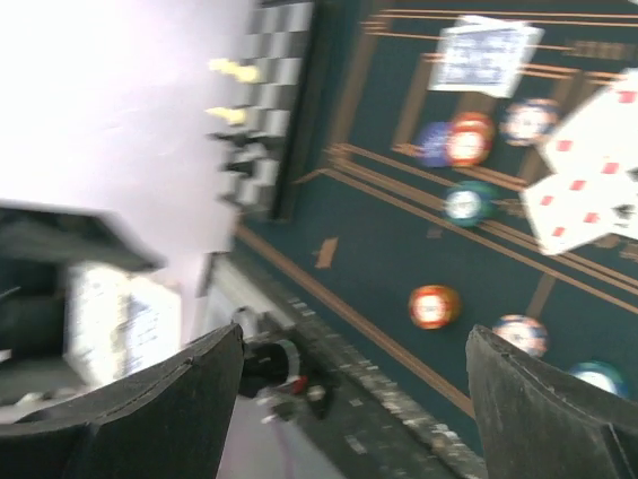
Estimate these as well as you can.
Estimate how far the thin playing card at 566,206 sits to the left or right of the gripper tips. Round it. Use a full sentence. The arm's lateral step to align the jaws with the thin playing card at 566,206 is 18cm right.
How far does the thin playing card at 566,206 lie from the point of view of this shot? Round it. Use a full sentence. Measured from the camera, the thin playing card at 566,206 is 37cm away.
